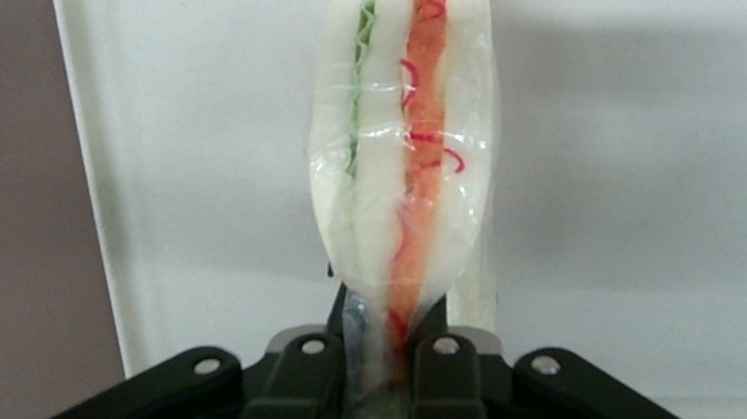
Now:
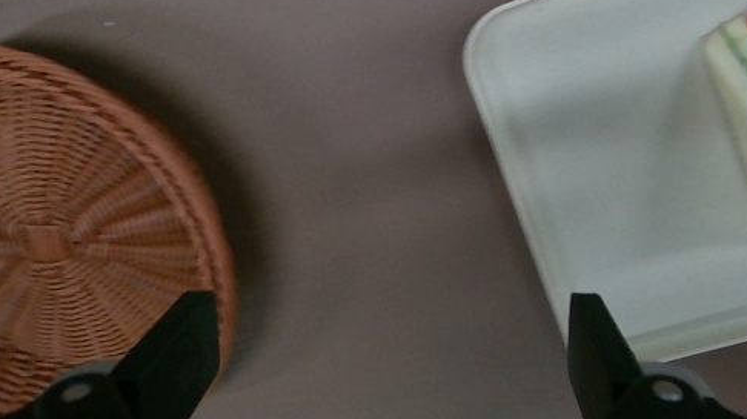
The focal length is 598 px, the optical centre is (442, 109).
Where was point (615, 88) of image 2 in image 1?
[266, 60]
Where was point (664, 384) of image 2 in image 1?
on the gripper
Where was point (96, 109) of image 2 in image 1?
out of view
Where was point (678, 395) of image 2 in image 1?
on the gripper
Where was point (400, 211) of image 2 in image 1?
out of view
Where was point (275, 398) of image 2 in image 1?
out of view
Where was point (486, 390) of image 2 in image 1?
[18, 409]
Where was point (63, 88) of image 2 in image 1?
out of view
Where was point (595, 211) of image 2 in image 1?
[206, 216]
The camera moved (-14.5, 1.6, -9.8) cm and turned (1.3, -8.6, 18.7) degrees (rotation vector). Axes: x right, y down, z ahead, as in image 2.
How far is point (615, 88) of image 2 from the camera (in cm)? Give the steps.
Match in image 1: (266, 60)
Lens distortion: small
With the camera's turn undone = (266, 60) rotated by (-1.3, 8.6, -18.7) degrees = (355, 118)
Shift in x = 355 - 615 = -260 px
Pixels from centre = 355 - 442 = -87 px
Depth = (focal length * move right - pixels from centre * move ahead) / shift = (598 * (-14.5) - (-87) * (-9.8)) / (-260) = (-8671 - 852.6) / (-260) = -9523.6 / (-260) = 36.6 cm
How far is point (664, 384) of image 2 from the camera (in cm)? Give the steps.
Match in image 1: it moves with the camera, so can't triangulate
Depth ≈ 10.4 cm
